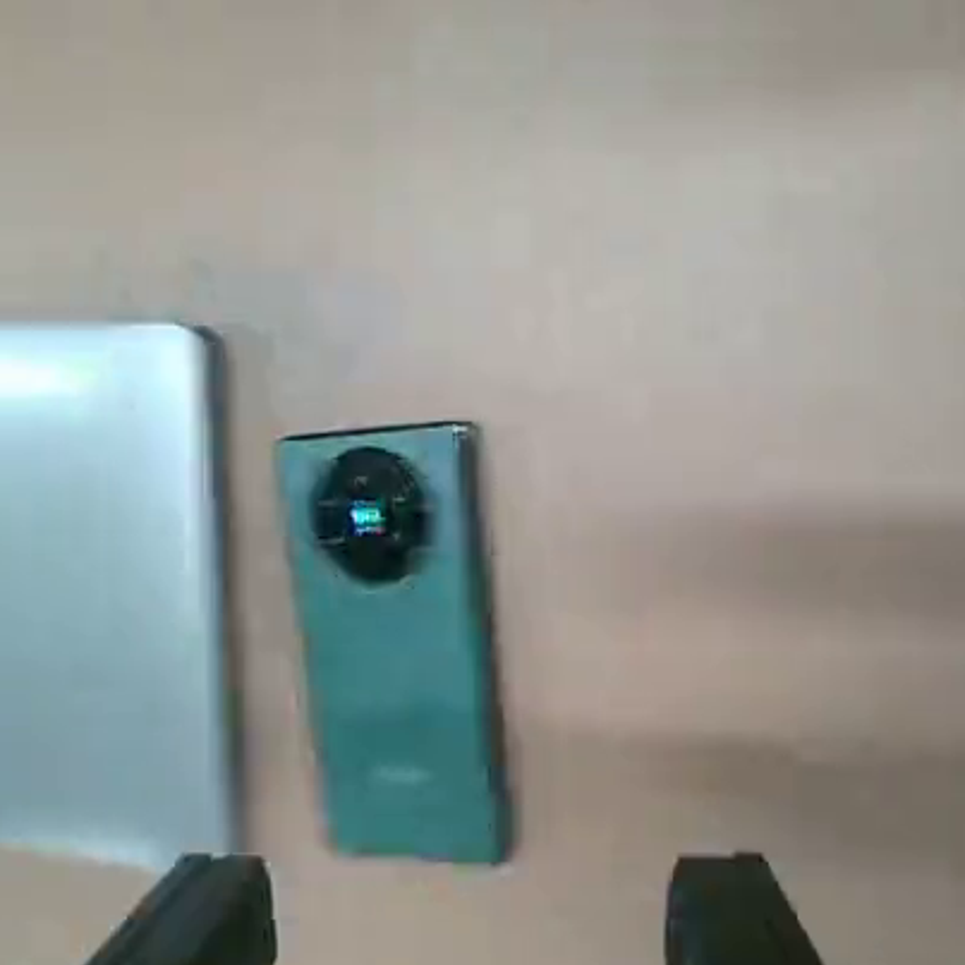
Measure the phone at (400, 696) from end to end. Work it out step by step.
True size: about 15.2 cm
Edge pixels: (374, 426), (416, 858)
Size in the image = sqrt((416 - 374)^2 + (858 - 426)^2) = 434 px
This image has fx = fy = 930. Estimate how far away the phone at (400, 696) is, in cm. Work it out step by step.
Depth = focal length * true size / size in the image = 930 * 15.2 / 434 = 32.6 cm
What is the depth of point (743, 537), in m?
0.294
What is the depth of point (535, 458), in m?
0.307
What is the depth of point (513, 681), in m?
0.325
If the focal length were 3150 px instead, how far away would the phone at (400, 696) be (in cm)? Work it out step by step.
Depth = focal length * true size / size in the image = 3150 * 15.2 / 434 = 110.3 cm
